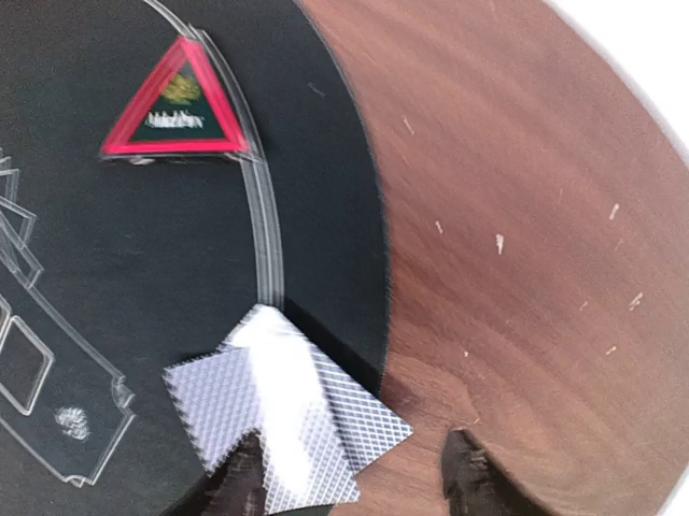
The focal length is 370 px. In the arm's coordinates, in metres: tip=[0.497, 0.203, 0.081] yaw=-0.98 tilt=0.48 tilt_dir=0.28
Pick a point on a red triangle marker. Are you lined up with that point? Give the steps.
Red triangle marker: pixel (180, 113)
Where the gripper would land: (335, 394)
Gap right in the image ≈ -0.064 m
Gap up in the image ≈ 0.115 m
Image right, in the arm's axes = (cos(yaw), sin(yaw)) = (cos(-0.98), sin(-0.98)) = (0.557, -0.830)
Image up, in the arm's axes = (-sin(yaw), cos(yaw)) = (0.830, 0.557)
Move = gap right × image right + gap up × image up = -0.064 × (0.557, -0.830) + 0.115 × (0.830, 0.557) = (0.060, 0.117) m
New position = tip + move = (0.497, 0.203) + (0.060, 0.117) = (0.557, 0.320) m
Distance to move = √(0.060² + 0.117²) = 0.131 m
Lined up (within 0.02 m)? 0.131 ≥ 0.02, so no
